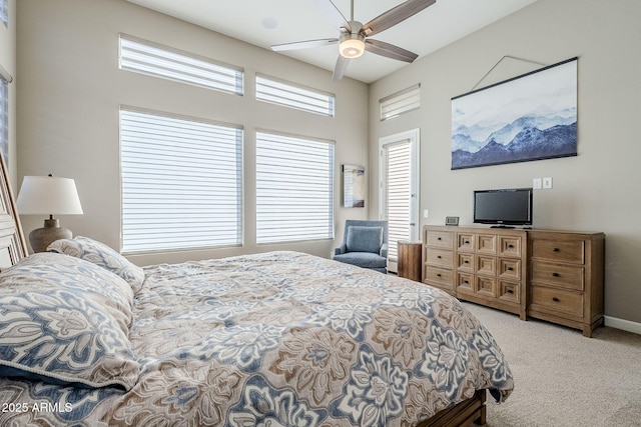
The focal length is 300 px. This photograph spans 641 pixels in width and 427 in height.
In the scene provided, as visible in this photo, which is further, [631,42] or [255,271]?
[631,42]

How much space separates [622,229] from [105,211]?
5165 mm

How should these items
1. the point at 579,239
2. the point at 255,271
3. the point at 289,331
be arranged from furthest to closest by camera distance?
the point at 579,239
the point at 255,271
the point at 289,331

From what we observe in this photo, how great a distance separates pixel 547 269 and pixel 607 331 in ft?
2.37

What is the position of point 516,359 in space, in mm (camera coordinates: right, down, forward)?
(1472, 1099, 2273)

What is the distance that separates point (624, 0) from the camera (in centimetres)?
276

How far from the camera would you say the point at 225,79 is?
4074 mm

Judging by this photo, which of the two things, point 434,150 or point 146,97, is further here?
point 434,150

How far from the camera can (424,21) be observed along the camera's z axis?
3.67 m

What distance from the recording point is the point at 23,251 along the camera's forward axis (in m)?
2.14

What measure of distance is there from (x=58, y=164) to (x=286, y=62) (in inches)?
124

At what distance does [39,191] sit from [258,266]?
1.87 meters

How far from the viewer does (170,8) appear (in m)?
3.50

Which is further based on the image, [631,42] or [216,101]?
[216,101]

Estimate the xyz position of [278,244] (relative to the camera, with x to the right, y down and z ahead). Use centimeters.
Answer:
(-62, 46, 452)

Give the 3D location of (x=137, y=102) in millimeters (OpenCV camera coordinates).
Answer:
(-2090, -1271, 3459)

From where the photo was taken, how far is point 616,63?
9.28ft

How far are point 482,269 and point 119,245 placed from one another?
13.4ft

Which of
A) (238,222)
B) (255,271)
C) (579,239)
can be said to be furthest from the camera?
(238,222)

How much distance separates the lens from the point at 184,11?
3543mm

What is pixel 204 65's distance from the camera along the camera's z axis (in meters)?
3.92

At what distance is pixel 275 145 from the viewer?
452 centimetres

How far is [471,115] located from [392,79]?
5.50ft
